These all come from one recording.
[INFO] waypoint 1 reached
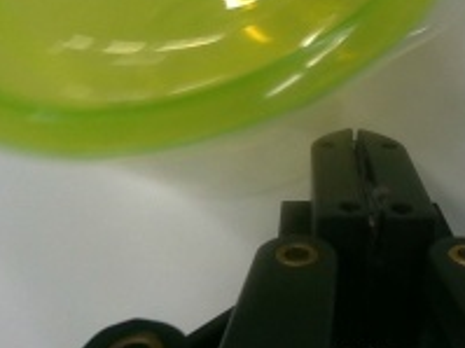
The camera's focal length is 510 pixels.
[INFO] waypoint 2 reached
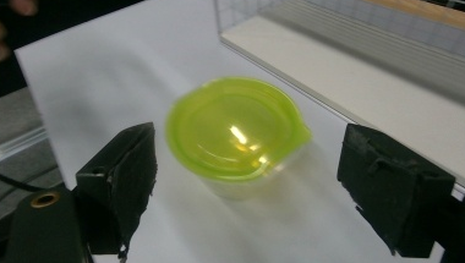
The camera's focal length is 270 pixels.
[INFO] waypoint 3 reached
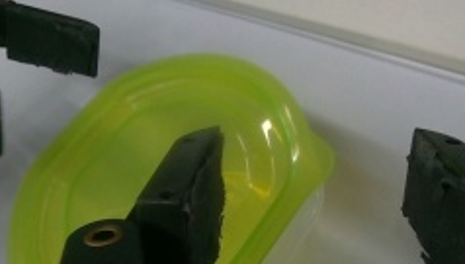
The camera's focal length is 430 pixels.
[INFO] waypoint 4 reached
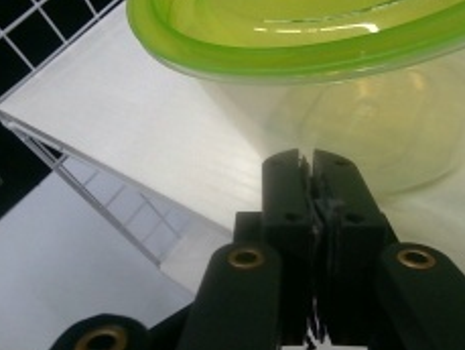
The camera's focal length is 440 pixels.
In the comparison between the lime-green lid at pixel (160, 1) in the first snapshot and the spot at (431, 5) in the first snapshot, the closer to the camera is the spot at (431, 5) in the first snapshot.
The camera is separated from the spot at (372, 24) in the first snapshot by 12.6cm.
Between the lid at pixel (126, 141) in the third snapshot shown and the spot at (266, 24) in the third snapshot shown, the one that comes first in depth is the lid at pixel (126, 141) in the third snapshot shown.
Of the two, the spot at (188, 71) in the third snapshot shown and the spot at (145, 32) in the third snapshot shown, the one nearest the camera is the spot at (188, 71) in the third snapshot shown.
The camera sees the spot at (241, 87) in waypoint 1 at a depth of 12.4cm.
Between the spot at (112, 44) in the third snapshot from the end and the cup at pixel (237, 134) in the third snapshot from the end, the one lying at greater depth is the spot at (112, 44) in the third snapshot from the end.
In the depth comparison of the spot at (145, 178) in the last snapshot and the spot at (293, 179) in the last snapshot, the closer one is the spot at (293, 179) in the last snapshot.
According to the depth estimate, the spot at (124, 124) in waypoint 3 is 16.9cm from the camera.
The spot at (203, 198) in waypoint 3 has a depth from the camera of 8.3cm.
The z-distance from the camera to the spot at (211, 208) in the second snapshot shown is 22.9cm.
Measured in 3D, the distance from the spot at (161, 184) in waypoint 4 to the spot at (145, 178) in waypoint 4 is 0.9cm.
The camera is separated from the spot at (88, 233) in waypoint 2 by 6.5cm.
